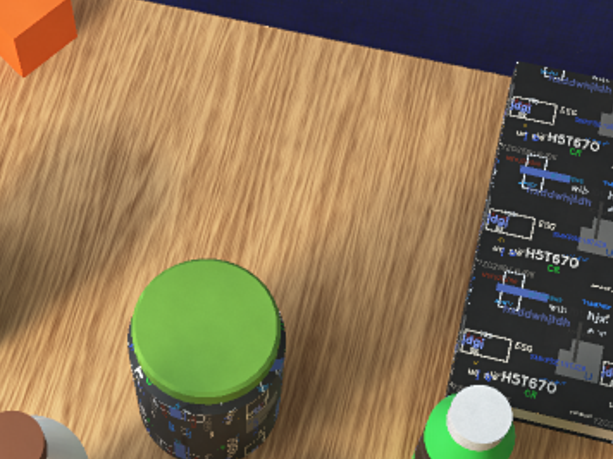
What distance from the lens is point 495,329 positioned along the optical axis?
2.648 ft

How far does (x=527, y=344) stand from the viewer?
31.66 inches

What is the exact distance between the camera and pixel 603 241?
83.4 centimetres

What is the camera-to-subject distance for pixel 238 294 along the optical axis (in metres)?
0.70

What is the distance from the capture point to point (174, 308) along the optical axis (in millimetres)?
698

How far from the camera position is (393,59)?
2.970ft

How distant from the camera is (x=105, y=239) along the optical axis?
843mm

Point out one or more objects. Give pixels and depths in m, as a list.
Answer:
- cube (23, 14): 0.855 m
